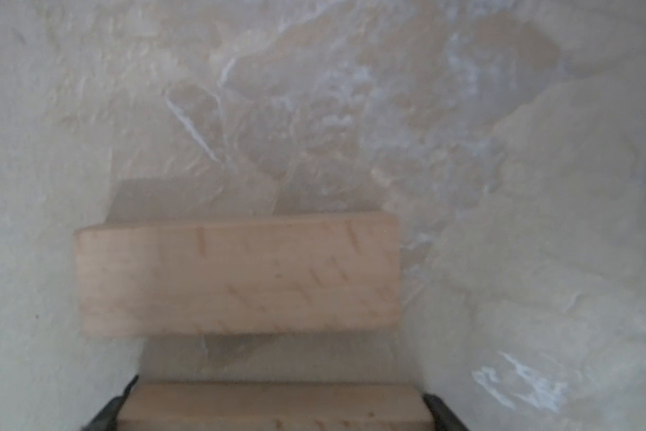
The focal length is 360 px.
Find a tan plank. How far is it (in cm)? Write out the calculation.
Position in the image: (302, 273)
Edges: (77, 281), (399, 270)
Span in the image = sqrt((399 - 77)**2 + (281 - 270)**2) = 322 px
Actual span ~ 7.4 cm
Depth = focal length * actual span / span in the image = 360 * 7.4 / 322 = 8.3 cm
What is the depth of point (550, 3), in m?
0.088
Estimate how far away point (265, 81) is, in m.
0.092
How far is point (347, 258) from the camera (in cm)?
8.1
